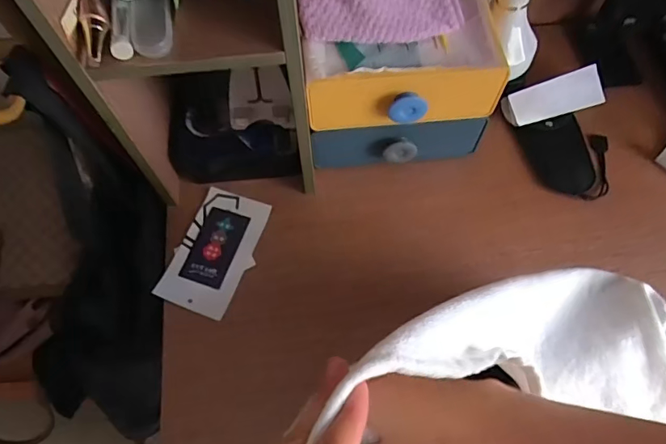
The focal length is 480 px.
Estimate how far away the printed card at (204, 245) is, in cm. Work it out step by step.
Endpoints: (246, 197), (186, 309)
True span ≈ 14.1 cm
Span in the image = √((246 - 186)² + (309 - 197)²) = 127 px
Distance from the camera = focal length × true span / span in the image = 480 × 14.1 / 127 = 53.3 cm
